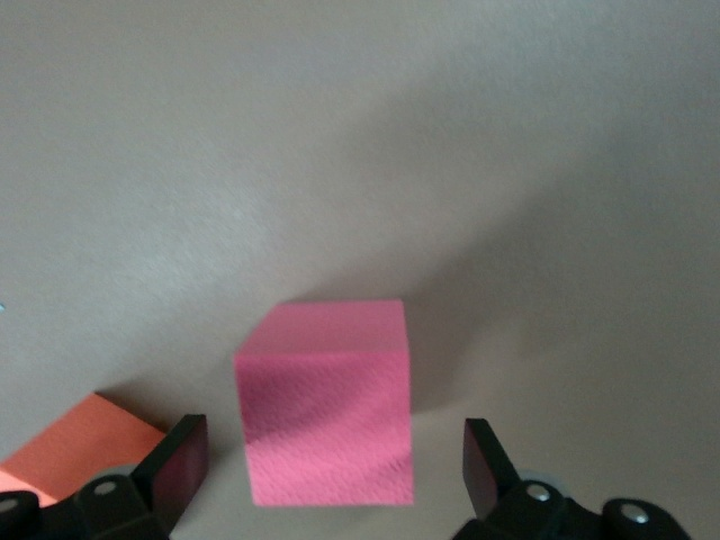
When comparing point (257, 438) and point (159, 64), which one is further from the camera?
point (159, 64)

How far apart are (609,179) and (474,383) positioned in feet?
0.364

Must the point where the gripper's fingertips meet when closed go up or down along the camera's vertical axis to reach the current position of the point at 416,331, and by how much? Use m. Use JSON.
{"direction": "up", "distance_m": 0.036}

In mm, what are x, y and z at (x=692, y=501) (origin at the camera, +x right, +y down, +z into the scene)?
(169, 117, 223)

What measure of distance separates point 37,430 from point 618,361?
0.290 meters

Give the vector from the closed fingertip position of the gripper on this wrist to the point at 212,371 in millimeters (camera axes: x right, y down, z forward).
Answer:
(-63, -15, 47)

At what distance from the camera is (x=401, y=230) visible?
0.643ft

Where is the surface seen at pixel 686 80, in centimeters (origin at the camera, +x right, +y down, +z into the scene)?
(13.6, -8.2, 18.1)

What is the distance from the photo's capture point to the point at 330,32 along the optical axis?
179mm

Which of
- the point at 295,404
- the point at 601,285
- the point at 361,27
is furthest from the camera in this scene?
the point at 601,285

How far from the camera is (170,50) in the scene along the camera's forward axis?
18.1 centimetres

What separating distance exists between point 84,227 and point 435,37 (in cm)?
17.6

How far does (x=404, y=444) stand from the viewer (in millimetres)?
149

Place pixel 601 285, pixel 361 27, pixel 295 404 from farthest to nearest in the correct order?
1. pixel 601 285
2. pixel 361 27
3. pixel 295 404

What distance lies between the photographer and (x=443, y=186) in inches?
7.55

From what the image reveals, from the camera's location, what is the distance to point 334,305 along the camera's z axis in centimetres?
19.8

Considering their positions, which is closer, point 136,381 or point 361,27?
point 361,27

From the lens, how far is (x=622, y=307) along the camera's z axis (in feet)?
0.663

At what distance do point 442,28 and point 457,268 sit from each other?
10.1 cm

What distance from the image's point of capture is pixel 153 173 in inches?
7.57

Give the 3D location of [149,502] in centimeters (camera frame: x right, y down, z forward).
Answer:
(-5.5, 5.9, 11.1)

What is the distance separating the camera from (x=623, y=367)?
0.208m

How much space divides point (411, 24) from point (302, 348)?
0.138m

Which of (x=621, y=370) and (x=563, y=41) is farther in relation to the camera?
(x=621, y=370)

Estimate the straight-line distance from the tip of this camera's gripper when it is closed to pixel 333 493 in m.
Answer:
0.019

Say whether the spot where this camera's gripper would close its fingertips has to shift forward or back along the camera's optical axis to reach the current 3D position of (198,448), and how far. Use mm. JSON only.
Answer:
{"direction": "back", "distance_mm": 20}

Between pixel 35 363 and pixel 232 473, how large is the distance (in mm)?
111
